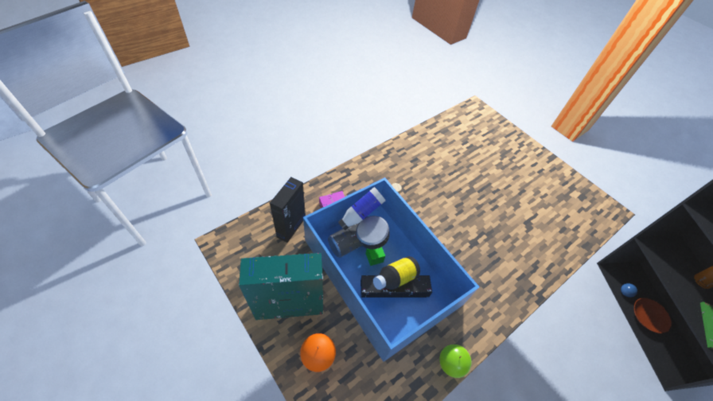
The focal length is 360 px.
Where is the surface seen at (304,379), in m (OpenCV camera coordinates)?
(-0.118, 0.405, 0.823)

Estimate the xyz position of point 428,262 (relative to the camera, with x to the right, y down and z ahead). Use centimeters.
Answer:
(19.9, 17.2, 100.7)

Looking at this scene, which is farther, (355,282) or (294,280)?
(355,282)

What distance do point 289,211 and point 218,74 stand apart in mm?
1958

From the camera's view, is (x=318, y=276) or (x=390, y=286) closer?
(x=318, y=276)

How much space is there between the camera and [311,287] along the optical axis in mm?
762

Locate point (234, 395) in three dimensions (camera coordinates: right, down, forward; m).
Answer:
(-0.467, 0.743, 1.394)

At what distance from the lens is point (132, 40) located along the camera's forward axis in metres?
2.388

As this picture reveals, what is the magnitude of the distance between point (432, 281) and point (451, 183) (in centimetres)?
35.9

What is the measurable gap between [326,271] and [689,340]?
175.0 centimetres

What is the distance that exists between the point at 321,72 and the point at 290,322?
2087 mm

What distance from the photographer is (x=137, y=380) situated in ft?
4.587

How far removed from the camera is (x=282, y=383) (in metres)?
0.815

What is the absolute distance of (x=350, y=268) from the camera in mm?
986

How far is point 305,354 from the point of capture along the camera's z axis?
0.795 m

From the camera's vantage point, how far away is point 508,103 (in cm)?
254.3

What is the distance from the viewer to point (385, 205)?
1.085m

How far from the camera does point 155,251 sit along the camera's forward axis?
5.608 ft

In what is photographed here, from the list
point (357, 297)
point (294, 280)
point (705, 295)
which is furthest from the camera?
point (705, 295)

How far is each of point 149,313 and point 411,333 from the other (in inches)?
49.98

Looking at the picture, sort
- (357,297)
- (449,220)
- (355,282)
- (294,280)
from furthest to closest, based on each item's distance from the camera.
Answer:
(449,220) > (355,282) > (357,297) > (294,280)

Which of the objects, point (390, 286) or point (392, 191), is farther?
point (392, 191)

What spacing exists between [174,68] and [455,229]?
2.306 meters
